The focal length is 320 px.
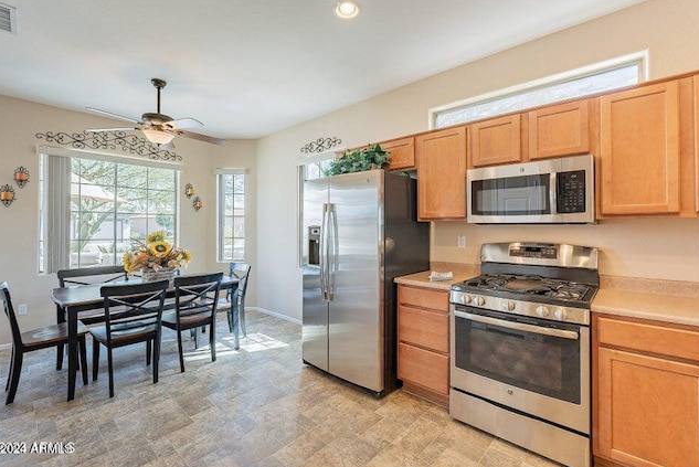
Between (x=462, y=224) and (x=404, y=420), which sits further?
(x=462, y=224)

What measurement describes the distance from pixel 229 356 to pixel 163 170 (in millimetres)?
3150

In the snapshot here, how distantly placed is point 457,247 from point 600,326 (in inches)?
51.9

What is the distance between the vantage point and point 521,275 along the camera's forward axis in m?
2.53

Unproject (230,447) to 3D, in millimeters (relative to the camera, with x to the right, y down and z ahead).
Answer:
(-759, 1363, 2024)

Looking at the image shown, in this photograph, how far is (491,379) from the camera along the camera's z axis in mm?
2125

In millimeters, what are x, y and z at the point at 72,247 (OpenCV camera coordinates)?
(-3603, 186, 4131)

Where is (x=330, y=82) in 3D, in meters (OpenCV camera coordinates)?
(-0.20, -1.58, 3.32)

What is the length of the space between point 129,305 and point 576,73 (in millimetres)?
4026

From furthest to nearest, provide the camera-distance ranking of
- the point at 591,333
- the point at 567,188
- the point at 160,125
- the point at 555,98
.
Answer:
the point at 160,125
the point at 555,98
the point at 567,188
the point at 591,333

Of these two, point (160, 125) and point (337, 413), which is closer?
point (337, 413)

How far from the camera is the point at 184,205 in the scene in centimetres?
509

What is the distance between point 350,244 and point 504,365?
1.45 m

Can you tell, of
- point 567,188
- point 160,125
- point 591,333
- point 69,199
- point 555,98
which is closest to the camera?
point 591,333

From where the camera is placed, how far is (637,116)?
191 cm

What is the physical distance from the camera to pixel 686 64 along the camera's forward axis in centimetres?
199

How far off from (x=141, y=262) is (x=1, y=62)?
2.15 metres

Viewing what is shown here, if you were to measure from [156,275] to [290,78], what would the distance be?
246 cm

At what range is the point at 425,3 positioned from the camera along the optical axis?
215cm

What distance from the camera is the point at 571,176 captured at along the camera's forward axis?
2098 mm

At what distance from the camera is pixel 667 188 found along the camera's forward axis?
183cm

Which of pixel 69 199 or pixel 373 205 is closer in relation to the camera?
pixel 373 205

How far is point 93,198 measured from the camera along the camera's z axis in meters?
4.30
